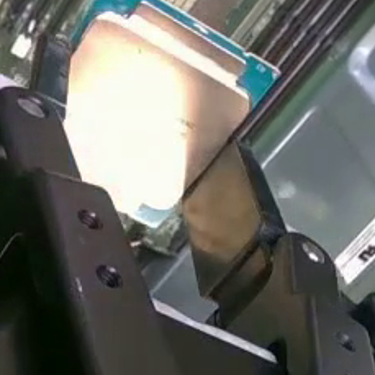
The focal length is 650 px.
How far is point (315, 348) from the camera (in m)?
0.090
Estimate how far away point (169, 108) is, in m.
0.147
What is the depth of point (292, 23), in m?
0.327
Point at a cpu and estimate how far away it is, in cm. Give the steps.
Pixel: (147, 121)
Opposite edges: (70, 60), (217, 152)
Apparent size = √((217 - 70)² + (152 - 60)²) = 173 px
Real size ≈ 4.1 cm
Depth = focal length · real size / apparent size = 650 · 4.1 / 173 = 15.4 cm
